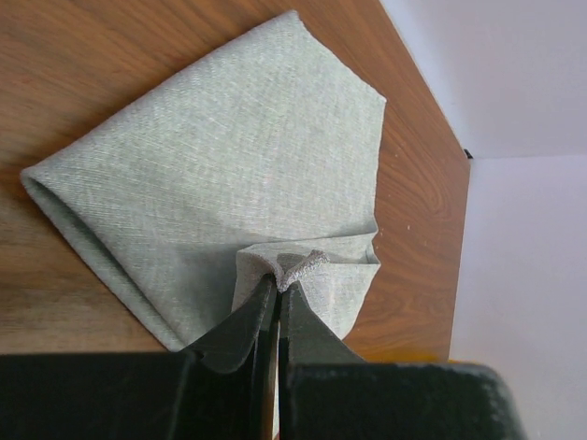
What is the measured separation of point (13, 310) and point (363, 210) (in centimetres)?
31.5

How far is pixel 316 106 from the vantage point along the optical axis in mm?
318

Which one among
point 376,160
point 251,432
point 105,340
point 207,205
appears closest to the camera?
point 251,432

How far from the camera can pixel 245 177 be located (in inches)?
9.73

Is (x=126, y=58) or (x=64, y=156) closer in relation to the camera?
(x=64, y=156)

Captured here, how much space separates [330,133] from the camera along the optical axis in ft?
1.11

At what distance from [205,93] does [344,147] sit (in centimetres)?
18.6

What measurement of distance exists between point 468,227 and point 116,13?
0.83 m

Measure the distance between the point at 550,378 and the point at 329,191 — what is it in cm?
67.7

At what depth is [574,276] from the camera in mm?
710

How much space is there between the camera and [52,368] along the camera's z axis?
33 mm

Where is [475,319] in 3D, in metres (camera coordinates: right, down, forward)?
(0.400, 0.220, 0.785)

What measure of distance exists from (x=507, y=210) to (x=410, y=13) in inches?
21.05

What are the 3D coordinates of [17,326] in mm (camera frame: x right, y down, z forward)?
(-116, 45, 154)

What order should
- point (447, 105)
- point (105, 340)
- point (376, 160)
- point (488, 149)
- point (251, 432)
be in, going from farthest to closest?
point (488, 149)
point (447, 105)
point (376, 160)
point (105, 340)
point (251, 432)

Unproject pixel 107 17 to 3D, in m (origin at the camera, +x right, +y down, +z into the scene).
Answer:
(-0.090, -0.098, 0.177)

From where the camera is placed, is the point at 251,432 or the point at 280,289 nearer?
the point at 251,432

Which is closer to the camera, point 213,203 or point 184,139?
point 184,139

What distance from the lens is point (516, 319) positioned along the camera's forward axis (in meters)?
0.74

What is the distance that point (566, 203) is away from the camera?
2.452ft

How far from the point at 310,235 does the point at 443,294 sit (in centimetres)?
48.4

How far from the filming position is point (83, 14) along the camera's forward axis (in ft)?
0.55

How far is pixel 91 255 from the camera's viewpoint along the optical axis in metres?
0.17
